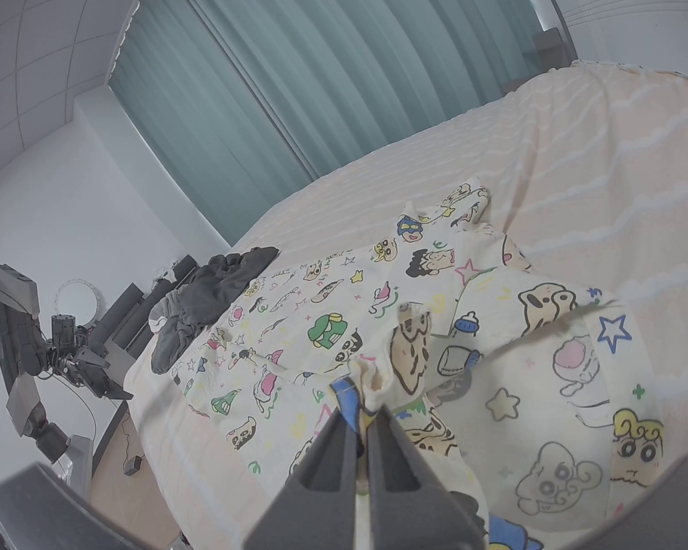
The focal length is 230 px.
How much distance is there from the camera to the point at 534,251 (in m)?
0.189

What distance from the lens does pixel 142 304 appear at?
1849mm

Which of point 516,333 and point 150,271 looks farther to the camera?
point 150,271

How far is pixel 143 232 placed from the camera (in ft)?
6.562

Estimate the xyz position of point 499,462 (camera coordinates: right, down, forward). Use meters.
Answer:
(0.091, 0.111, 0.097)

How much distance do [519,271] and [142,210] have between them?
299.2 centimetres

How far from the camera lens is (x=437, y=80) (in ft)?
3.422

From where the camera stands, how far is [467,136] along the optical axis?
1.853ft

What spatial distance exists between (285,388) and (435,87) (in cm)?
158.7

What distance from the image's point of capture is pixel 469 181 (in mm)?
308

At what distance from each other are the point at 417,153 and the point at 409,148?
0.152 metres

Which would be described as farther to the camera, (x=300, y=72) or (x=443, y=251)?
(x=300, y=72)

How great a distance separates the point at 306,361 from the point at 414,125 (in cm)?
152.4

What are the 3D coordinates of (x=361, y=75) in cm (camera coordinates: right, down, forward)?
(9.2, -120.9, 115.8)

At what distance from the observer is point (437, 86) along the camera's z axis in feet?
3.511

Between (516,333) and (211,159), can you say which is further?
(211,159)

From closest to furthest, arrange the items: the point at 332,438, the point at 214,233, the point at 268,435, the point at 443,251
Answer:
the point at 332,438 < the point at 268,435 < the point at 443,251 < the point at 214,233

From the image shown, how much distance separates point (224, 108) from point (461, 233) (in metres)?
2.143

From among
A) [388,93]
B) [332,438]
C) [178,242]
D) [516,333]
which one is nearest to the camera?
[332,438]

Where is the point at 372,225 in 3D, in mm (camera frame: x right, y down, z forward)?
(53, -94, 437)

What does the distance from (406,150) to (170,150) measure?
2.524m

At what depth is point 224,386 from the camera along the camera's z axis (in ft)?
0.923

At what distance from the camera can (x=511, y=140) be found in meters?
0.359
